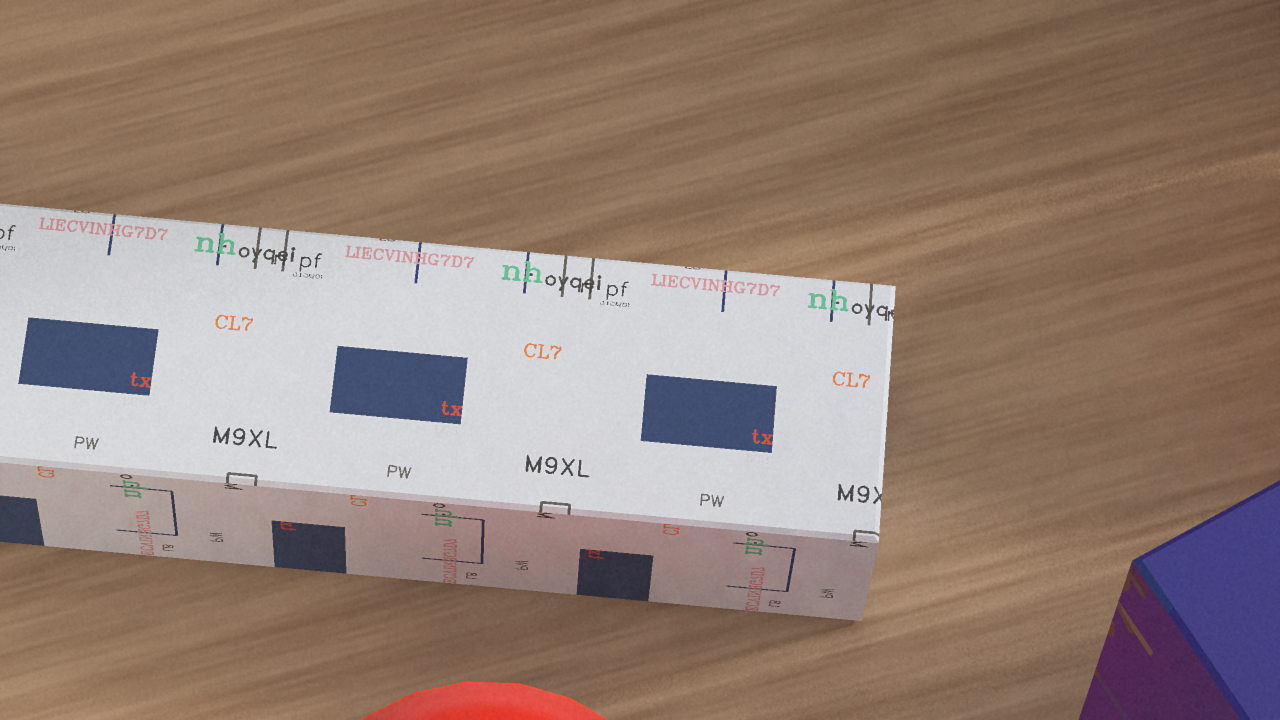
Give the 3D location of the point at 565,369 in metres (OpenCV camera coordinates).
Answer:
(-0.012, 0.002, 0.794)

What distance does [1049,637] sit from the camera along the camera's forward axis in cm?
81.4

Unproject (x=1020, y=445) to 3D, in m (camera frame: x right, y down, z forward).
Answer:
(0.065, 0.015, 0.830)

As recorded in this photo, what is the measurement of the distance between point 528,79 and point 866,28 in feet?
0.201

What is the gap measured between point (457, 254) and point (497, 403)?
0.092ft

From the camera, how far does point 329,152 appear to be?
33.41 inches

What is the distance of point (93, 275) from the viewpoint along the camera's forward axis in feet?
2.618

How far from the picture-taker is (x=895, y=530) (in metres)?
0.822

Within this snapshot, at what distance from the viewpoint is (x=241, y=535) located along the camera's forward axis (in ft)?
2.632

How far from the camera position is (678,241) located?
0.844 meters

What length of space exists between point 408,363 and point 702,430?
49 mm

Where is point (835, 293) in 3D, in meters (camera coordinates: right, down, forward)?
(0.032, -0.011, 0.802)

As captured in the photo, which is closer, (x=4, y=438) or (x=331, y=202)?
(x=4, y=438)

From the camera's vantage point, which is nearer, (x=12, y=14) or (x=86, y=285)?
(x=86, y=285)

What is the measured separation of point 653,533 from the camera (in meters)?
0.788

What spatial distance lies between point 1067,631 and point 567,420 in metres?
0.094

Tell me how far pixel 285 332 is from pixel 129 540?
0.150 ft

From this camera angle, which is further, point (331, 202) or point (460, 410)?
point (331, 202)

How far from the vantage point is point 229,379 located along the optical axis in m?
0.791

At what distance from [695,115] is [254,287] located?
9.8cm

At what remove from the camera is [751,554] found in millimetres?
792
